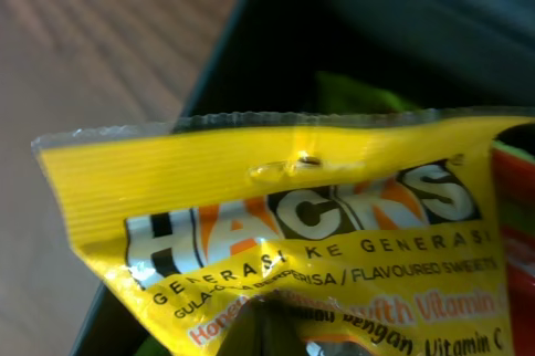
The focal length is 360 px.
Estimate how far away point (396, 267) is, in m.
0.084
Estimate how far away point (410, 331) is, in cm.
8.2
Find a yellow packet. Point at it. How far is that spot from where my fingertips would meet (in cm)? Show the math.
Where the fingertips would meet: at (257, 329), depth ≈ 9.5 cm
Yellow packet: at (323, 211), depth ≈ 8.9 cm
Ahead = object depth − fingertip depth = 8.9 − 9.5 = -0.6 cm
Right of the fingertips ≈ 1.6 cm
Down from the fingertips ≈ -3.1 cm
Straight-line distance = √(ahead² + right² + down²) = √((-0.6)² + 1.6² + (-3.1)²) = 3.5 cm
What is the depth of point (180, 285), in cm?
8.5
